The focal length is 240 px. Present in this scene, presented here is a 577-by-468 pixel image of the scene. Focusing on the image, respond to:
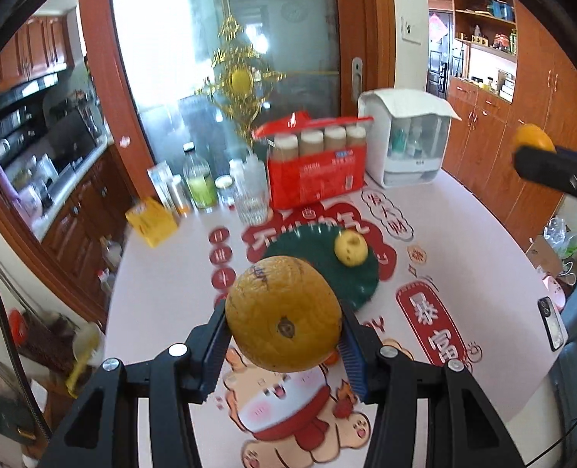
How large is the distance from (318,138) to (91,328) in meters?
1.490

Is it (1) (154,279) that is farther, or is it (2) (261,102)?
(2) (261,102)

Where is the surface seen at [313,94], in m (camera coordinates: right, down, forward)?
(0.077, -0.420, 0.622)

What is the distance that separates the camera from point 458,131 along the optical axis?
1.637 metres

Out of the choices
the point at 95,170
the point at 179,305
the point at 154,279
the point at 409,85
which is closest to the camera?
the point at 179,305

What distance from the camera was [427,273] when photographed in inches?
18.10

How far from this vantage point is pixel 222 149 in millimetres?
656

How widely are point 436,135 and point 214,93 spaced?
2.148 ft

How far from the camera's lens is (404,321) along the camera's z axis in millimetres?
389

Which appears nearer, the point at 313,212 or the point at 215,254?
the point at 215,254

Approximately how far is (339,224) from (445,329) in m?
0.353

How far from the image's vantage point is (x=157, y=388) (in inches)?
2.03

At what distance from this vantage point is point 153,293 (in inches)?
18.36

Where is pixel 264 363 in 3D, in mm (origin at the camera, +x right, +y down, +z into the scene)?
(-10, 53, 87)

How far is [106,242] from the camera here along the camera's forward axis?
125.3cm

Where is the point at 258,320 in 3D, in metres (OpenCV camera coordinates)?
(-0.011, 0.033, 0.085)

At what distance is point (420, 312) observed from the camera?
39.8 cm

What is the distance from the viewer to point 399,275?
463mm

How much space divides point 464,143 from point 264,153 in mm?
2048

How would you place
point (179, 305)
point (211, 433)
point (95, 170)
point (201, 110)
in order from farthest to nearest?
1. point (95, 170)
2. point (201, 110)
3. point (179, 305)
4. point (211, 433)

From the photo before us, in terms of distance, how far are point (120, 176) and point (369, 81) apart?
2091 millimetres

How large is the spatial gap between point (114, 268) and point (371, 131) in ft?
5.550

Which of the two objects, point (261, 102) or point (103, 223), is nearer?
point (261, 102)
